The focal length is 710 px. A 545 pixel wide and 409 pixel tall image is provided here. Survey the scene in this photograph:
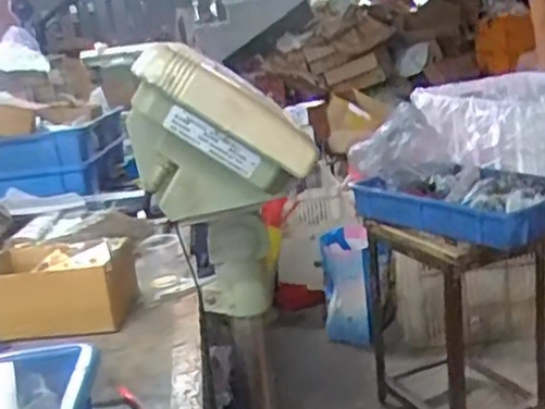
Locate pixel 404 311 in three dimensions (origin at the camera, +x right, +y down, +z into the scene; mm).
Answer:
(354, 288, 1914)

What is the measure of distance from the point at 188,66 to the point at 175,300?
1.091ft

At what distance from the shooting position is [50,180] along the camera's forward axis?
1.387 m

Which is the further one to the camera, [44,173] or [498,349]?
[498,349]

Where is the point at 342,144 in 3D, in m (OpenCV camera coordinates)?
(0.290, -0.252, 2.965)

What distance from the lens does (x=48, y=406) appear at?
0.484 meters

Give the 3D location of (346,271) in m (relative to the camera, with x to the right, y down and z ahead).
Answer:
(0.209, 0.189, 2.006)

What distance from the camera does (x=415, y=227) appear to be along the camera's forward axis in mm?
1486

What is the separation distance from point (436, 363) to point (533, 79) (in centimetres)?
91.7

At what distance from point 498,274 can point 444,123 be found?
432 mm

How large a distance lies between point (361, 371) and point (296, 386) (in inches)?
9.38

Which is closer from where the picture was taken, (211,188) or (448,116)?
(211,188)

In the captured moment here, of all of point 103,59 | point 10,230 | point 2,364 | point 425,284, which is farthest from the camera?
point 103,59

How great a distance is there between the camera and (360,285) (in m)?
1.910

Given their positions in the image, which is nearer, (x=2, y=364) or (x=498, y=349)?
(x=2, y=364)

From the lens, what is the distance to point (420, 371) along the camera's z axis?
1.755 metres

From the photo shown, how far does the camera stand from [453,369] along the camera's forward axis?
1.443 metres

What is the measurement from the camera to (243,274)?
67.0 centimetres

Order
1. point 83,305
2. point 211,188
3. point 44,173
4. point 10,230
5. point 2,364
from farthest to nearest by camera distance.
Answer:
1. point 44,173
2. point 10,230
3. point 83,305
4. point 211,188
5. point 2,364

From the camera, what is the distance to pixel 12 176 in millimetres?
1346

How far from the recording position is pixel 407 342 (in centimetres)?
195.4

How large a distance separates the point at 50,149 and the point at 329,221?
1.105 meters

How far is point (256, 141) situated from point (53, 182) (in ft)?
3.121
